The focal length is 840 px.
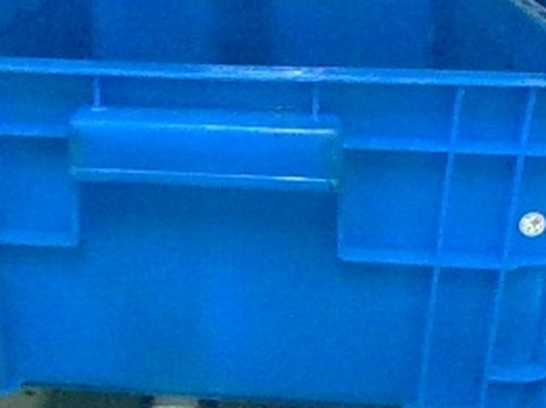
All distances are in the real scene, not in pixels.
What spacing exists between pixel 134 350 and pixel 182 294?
0.126ft

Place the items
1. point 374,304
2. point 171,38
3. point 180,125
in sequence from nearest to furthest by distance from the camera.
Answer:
1. point 180,125
2. point 374,304
3. point 171,38

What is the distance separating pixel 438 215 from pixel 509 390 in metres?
0.092

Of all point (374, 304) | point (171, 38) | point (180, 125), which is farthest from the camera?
point (171, 38)

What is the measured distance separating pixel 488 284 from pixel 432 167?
58mm

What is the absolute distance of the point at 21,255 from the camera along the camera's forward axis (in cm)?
34.8

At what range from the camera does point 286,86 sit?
0.303 metres

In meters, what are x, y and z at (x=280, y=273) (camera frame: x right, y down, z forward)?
(0.002, 0.029, 0.349)

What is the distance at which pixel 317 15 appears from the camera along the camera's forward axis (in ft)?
2.397

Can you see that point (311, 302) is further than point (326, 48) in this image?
No

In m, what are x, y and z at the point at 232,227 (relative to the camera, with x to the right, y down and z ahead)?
(-0.017, 0.010, 0.340)

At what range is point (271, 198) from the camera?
1.090 ft

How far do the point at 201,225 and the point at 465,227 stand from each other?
10.4 cm

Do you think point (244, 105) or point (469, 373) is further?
point (469, 373)

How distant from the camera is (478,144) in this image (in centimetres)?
30.9

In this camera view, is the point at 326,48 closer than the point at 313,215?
No

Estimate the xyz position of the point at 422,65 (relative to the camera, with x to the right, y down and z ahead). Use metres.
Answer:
(0.131, -0.123, 0.749)

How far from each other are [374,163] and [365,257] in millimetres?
40

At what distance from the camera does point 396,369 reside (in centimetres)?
36.8

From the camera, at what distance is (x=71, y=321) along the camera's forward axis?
363mm

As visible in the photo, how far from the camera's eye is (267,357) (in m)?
0.369

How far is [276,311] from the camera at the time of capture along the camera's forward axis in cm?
35.7

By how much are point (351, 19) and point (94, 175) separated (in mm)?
470
